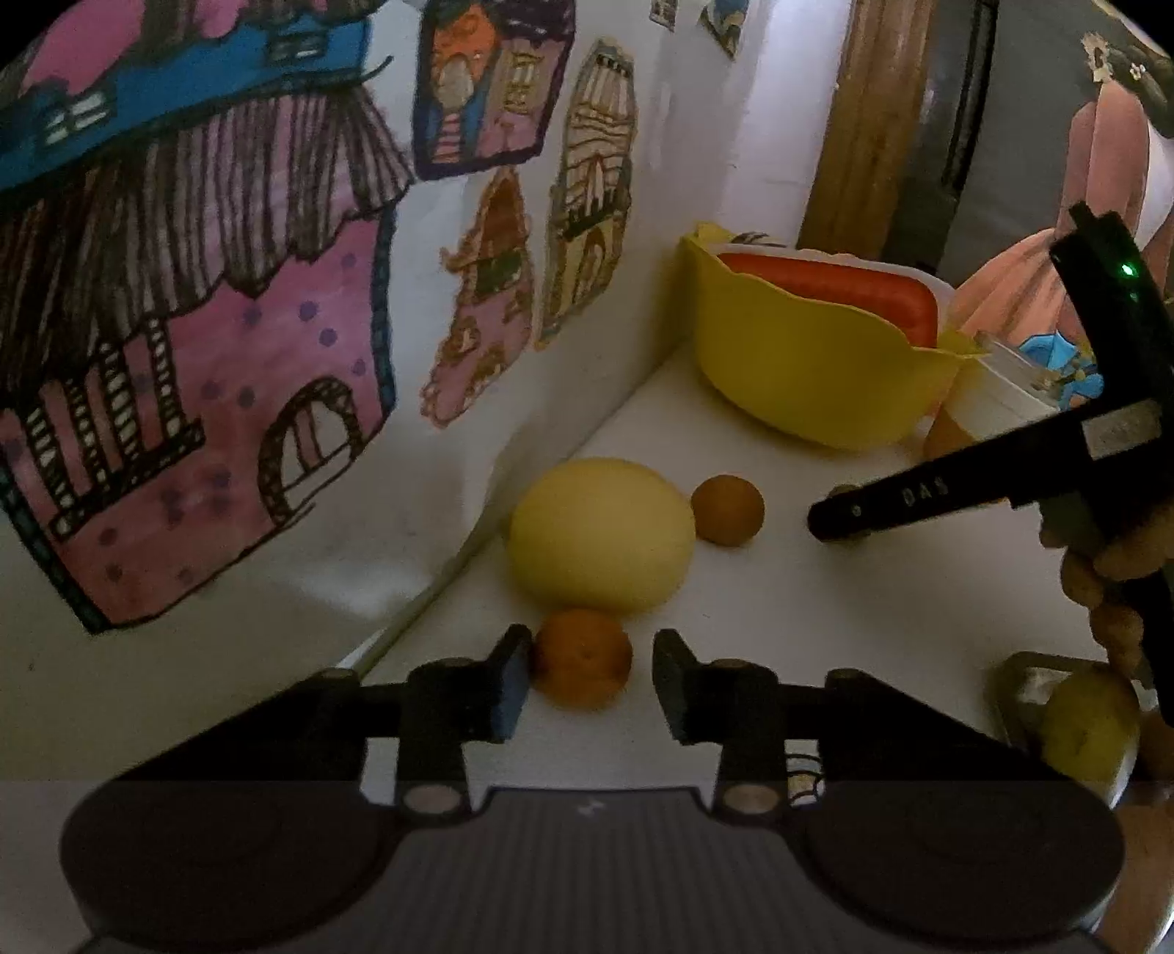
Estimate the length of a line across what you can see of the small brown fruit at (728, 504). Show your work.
Physical size ≈ 3.2 cm
Endpoints: (723, 475), (736, 546)
Size in pixels = sqrt((736 - 723)^2 + (546 - 475)^2) = 72 px
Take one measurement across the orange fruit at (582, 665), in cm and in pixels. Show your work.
Physical size ≈ 3.0 cm
Endpoints: (582, 609), (582, 709)
Size in pixels = 709 - 609 = 100 px
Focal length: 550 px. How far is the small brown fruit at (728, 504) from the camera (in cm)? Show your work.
Distance = focal length * physical size / size in pixels = 550 * 3.2 / 72 = 24.4 cm
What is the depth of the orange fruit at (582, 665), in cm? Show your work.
Distance = focal length * physical size / size in pixels = 550 * 3.0 / 100 = 16.5 cm
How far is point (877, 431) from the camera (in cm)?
30.0
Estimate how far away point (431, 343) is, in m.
0.106
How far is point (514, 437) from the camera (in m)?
0.175
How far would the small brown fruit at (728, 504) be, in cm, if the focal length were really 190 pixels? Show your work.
Distance = focal length * physical size / size in pixels = 190 * 3.2 / 72 = 8.4 cm
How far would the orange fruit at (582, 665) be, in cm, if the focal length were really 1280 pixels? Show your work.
Distance = focal length * physical size / size in pixels = 1280 * 3.0 / 100 = 38.4 cm
